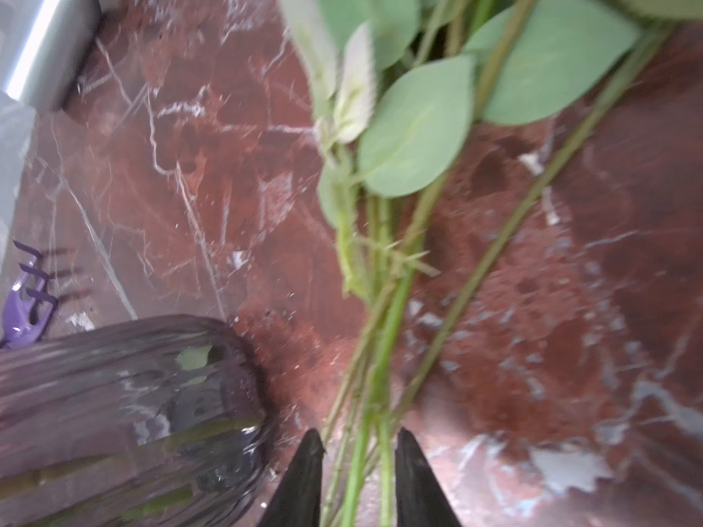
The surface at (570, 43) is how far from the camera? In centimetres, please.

8.2 cm

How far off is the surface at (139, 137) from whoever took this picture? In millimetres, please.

246 mm

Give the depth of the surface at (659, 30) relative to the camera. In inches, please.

3.9 in

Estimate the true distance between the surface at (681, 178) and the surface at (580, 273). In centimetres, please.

3.8 cm

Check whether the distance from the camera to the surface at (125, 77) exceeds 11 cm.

yes

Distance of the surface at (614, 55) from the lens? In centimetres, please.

7.9 cm

